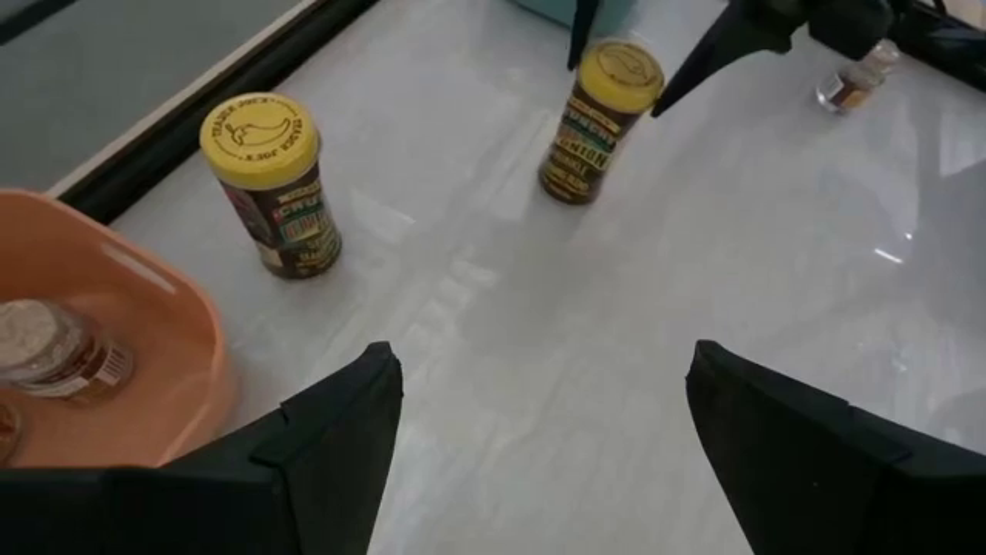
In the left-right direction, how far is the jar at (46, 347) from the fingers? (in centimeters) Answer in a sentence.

Laterally, the jar at (46, 347) lies away from the gripper tips by 21 cm to the left.

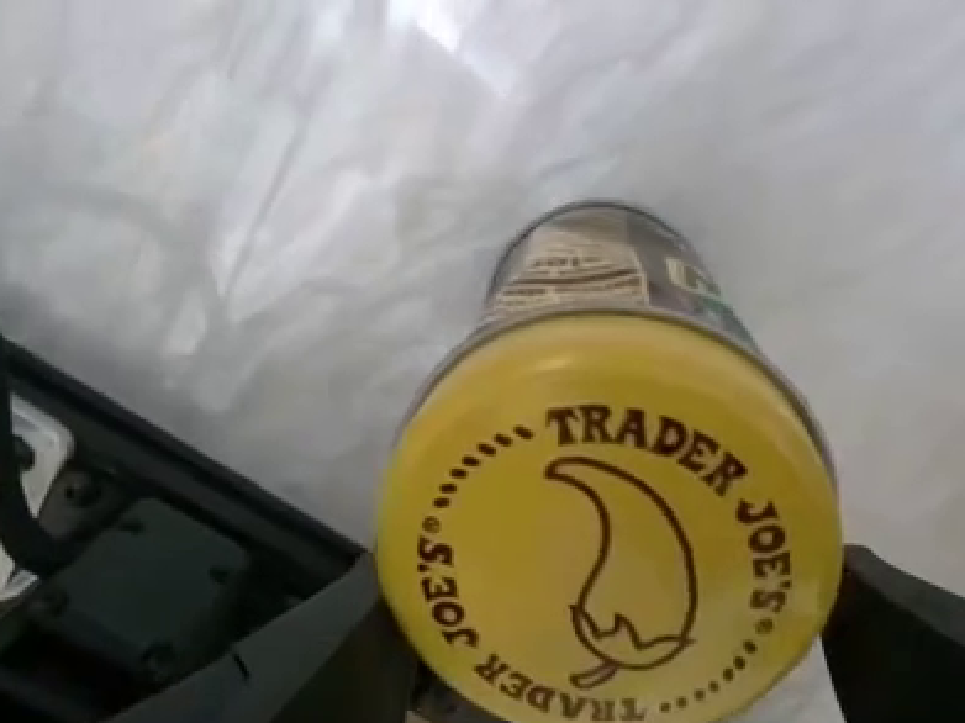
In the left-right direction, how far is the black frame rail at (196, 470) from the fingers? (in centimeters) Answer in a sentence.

Laterally, the black frame rail at (196, 470) lies away from the gripper tips by 10 cm to the left.

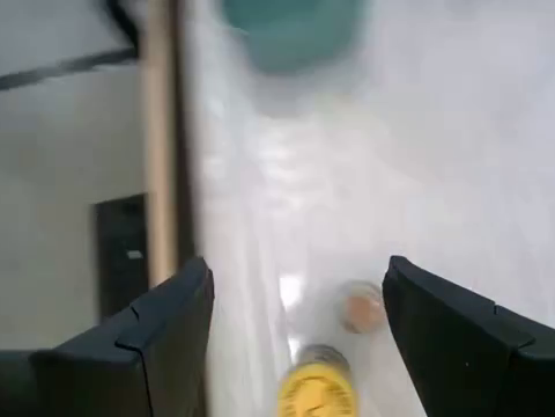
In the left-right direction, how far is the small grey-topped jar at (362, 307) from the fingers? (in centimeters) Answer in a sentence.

Laterally, the small grey-topped jar at (362, 307) lies away from the gripper tips by 6 cm to the right.

